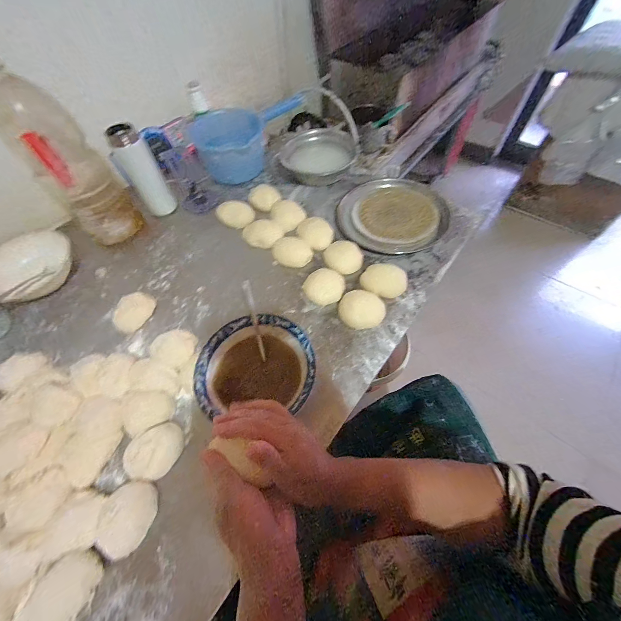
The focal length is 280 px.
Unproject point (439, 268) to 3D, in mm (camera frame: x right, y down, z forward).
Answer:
(252, -82, 542)

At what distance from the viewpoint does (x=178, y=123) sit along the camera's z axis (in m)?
0.747

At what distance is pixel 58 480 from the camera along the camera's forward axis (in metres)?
0.366

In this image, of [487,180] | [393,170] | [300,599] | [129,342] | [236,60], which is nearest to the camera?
[300,599]

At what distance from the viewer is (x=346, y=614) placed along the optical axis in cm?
25.4

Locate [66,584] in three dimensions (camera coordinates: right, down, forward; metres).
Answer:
(-0.281, 0.316, 0.320)

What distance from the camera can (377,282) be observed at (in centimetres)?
51.3

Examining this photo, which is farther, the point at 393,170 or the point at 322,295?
the point at 393,170

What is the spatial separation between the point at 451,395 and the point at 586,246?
1821 mm

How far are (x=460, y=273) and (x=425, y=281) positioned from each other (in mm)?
2035

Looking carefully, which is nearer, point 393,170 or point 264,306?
point 264,306

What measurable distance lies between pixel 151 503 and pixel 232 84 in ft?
3.529

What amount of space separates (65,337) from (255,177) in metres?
0.551

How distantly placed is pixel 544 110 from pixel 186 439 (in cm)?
203.6

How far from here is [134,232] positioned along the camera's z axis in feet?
2.117

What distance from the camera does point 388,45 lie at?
0.988 meters

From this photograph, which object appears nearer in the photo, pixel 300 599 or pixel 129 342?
pixel 300 599

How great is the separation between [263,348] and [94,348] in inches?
12.47

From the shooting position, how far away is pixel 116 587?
32.3 centimetres

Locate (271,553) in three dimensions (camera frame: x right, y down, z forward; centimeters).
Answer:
(-3.5, 21.9, 25.1)

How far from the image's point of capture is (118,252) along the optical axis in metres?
0.614

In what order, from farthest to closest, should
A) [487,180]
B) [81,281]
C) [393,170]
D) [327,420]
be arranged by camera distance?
[487,180], [393,170], [81,281], [327,420]

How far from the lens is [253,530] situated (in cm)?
25.6
